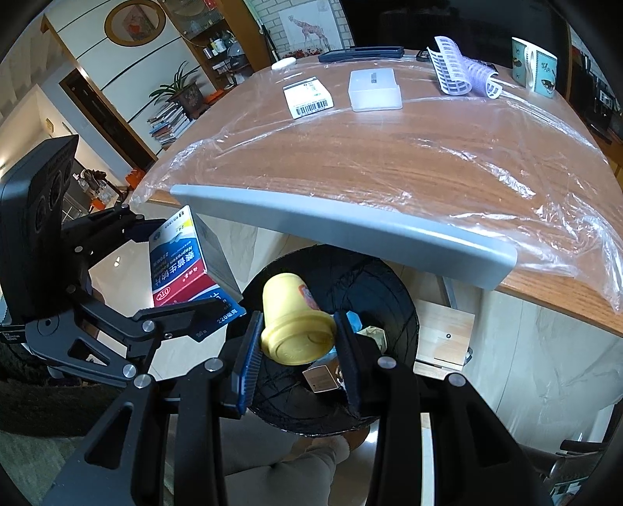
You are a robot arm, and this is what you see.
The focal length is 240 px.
[request] In this picture, how far from the camera is the spot at pixel <321, 377>? Tell me briefly.
[reply] 36 cm from the camera.
[request] camera to the black-lined bin at pixel <389, 288> distance pls
Tell me briefly.
[reply] It's roughly 28 cm from the lens.
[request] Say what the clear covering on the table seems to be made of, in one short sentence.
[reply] It seems to be made of thin plastic.
[request] Find the distance between the yellow cup at pixel <296, 323> and the camera. Tell me briefly.
[reply] Estimated at 10 cm.
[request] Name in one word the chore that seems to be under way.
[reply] Cleaning
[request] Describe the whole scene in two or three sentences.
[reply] A gripper holds a yellow cup above a black-lined bin that already has some rubbish in it. Beside it is a wooden table with a clear plastic cover, holding small boxes, a curled paper strip and patterned cups. In the background there are a potted plant, a cabinet and a round framed item on the wall.
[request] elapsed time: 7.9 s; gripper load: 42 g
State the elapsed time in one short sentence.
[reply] The elapsed time is 7.9 s.
